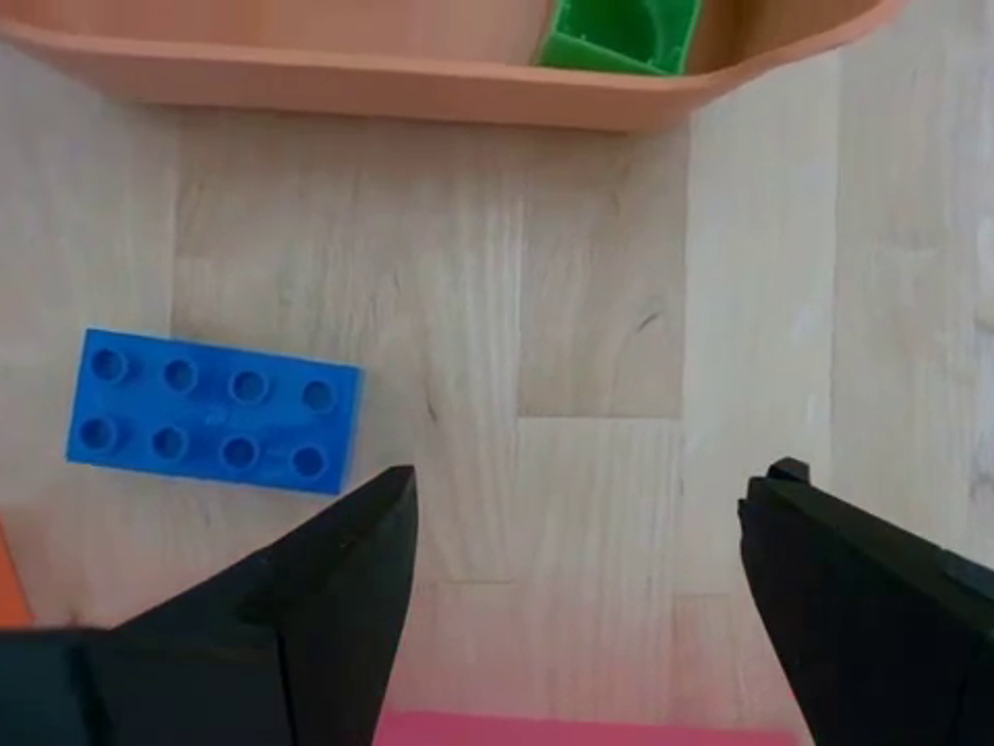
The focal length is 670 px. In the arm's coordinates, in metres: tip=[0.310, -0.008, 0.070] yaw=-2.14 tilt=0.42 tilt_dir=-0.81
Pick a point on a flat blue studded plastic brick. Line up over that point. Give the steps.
Flat blue studded plastic brick: pixel (214, 411)
Going straight down, the gripper lands at: (515, 454)
Offset right in the picture ~ -0.073 m
Offset up in the picture ~ 0.012 m
Picture right, in the arm's axes = (cos(yaw), sin(yaw)) = (cos(-2.14), sin(-2.14)) = (-0.539, -0.842)
Picture up, in the arm's axes = (-sin(yaw), cos(yaw)) = (0.842, -0.539)
Move = offset right * picture right + offset up * picture up = -0.073 * (-0.539, -0.842) + 0.012 * (0.842, -0.539) = (0.049, 0.055) m
Target = tip + move = (0.310, -0.008) + (0.049, 0.055) = (0.359, 0.047) m
Distance to move = sqrt(0.049**2 + 0.055**2) = 0.074 m
Lined up before the move (within 0.02 m)? 0.074 >= 0.02, so no
